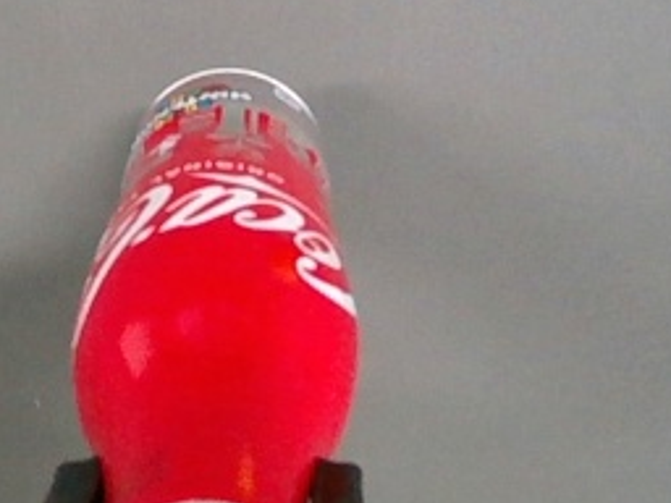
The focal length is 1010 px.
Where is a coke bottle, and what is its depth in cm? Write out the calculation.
Position in the image: (213, 344)
Endpoints: (87, 434), (339, 434)
Size in the image = 339 - 87 = 252 px
Physical size ~ 3.9 cm
Distance from the camera = focal length * physical size / size in the image = 1010 * 3.9 / 252 = 15.6 cm
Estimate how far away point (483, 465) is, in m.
0.36
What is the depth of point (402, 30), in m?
0.32
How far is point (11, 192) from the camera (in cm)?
32.5
